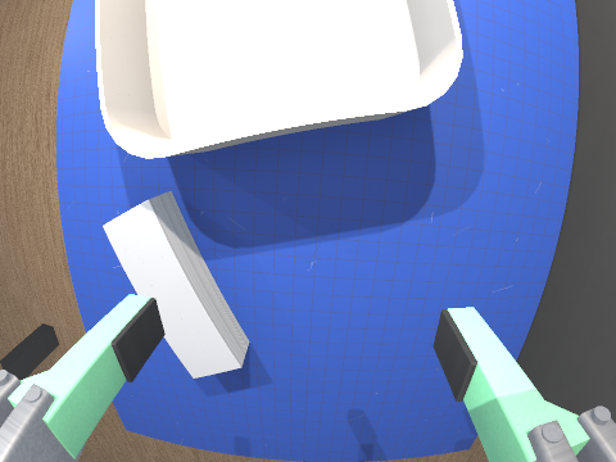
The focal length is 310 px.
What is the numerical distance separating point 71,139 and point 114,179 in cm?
6.9

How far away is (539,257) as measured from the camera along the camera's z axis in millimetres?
250

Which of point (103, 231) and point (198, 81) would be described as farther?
point (103, 231)

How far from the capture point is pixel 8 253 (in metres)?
1.321

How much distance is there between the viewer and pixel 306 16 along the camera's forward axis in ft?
0.650

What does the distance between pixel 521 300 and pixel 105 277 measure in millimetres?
428

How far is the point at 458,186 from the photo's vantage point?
0.234 m

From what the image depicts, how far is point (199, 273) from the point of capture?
242 mm

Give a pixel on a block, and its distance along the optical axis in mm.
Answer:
[179, 285], 222 mm

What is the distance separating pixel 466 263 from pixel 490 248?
2.8 cm

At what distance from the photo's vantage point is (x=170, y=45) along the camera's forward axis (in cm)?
20.6

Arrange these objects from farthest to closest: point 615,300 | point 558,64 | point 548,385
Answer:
1. point 548,385
2. point 615,300
3. point 558,64

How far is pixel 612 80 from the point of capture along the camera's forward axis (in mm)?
244

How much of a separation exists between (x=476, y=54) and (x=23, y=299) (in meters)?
2.417

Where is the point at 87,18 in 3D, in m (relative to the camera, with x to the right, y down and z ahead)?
(-0.216, -0.201, 0.197)

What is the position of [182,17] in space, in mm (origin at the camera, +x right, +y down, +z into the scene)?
(-106, -173, 199)

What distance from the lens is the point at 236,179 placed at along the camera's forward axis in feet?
0.784

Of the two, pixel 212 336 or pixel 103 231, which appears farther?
pixel 103 231
